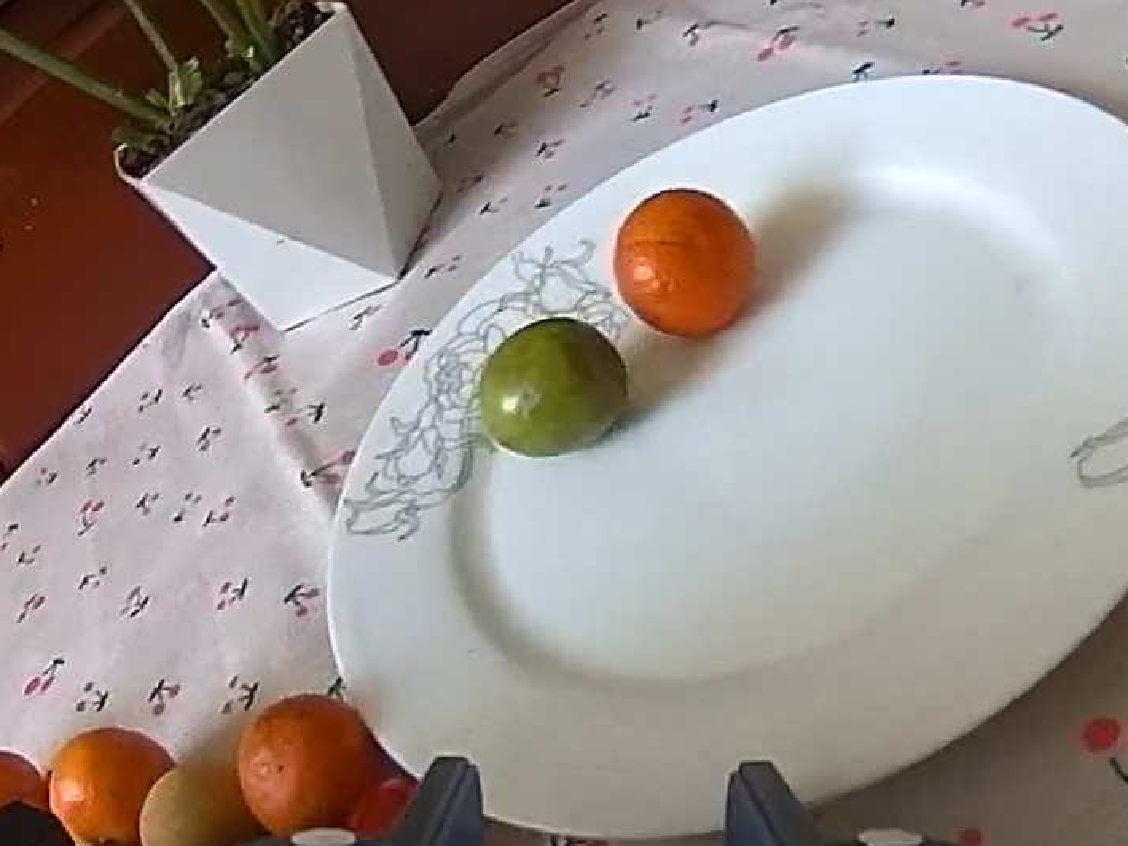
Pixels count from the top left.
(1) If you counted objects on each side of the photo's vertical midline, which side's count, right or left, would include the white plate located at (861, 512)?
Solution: Right
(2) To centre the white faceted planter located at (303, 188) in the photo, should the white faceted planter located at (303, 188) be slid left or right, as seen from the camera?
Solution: Right
